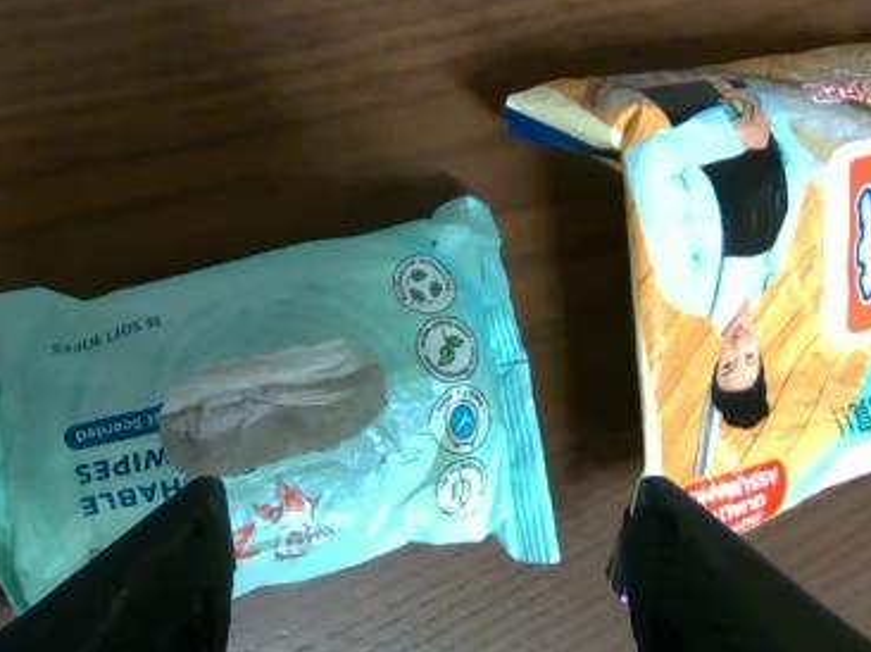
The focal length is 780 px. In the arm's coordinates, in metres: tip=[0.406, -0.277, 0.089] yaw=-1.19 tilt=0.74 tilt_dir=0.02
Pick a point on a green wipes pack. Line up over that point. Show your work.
Green wipes pack: pixel (308, 370)
Going straight down, the gripper lands at: (323, 485)
Offset right in the image ~ -0.004 m
Offset up in the image ~ 0.022 m
Image right, in the arm's axes = (cos(yaw), sin(yaw)) = (cos(-1.19), sin(-1.19)) = (0.372, -0.928)
Image up, in the arm's axes = (-sin(yaw), cos(yaw)) = (0.928, 0.372)
Move = offset right * image right + offset up * image up = -0.004 * (0.372, -0.928) + 0.022 * (0.928, 0.372) = (0.019, 0.012) m
New position = tip + move = (0.406, -0.277) + (0.019, 0.012) = (0.425, -0.265) m
Length of the move = sqrt(0.019**2 + 0.012**2) = 0.022 m
Lined up before the move (within 0.02 m)? 0.022 >= 0.02, so no
